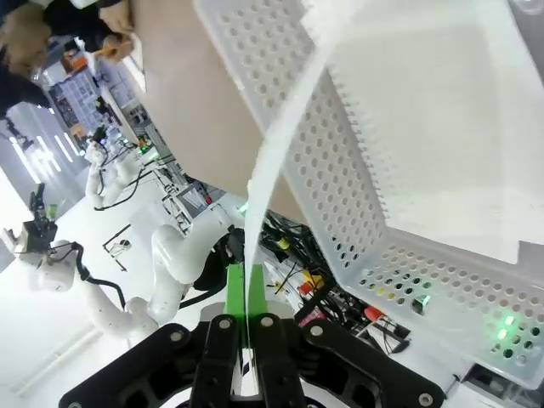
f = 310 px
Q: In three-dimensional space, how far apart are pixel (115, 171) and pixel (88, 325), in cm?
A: 300.2 cm
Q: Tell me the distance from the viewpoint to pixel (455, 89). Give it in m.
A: 0.151 m
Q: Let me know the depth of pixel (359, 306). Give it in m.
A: 0.813 m
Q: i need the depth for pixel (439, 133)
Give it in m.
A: 0.182 m
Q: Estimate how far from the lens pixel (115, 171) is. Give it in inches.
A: 103.5 in
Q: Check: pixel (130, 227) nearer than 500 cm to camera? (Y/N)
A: Y
